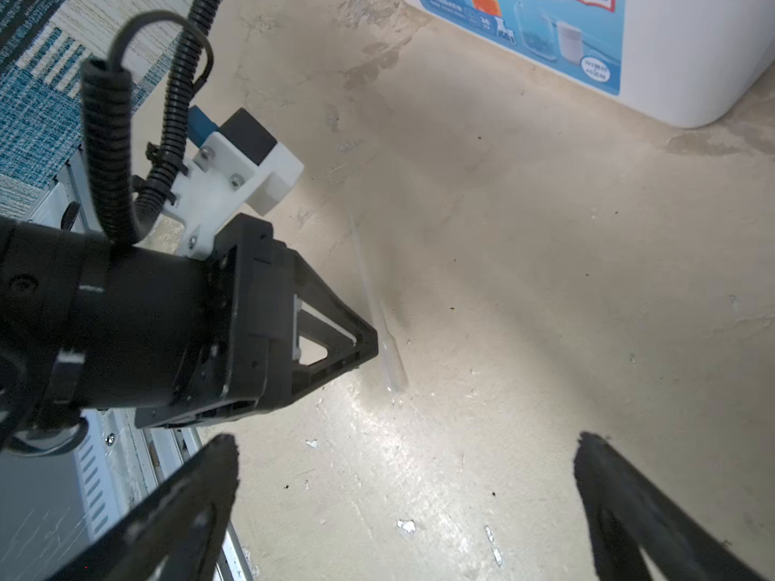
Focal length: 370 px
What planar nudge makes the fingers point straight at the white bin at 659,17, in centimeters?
Roughly 10.9 cm to the right and 10.1 cm up.
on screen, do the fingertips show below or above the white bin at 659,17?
In the photo, the fingertips are below the white bin at 659,17.
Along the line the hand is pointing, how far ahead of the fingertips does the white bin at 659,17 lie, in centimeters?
About 11.6 cm.
